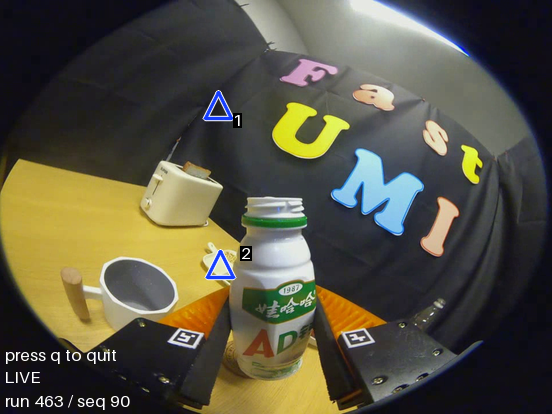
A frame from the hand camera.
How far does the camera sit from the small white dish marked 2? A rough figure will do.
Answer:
15 inches
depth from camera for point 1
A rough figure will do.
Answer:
31 inches
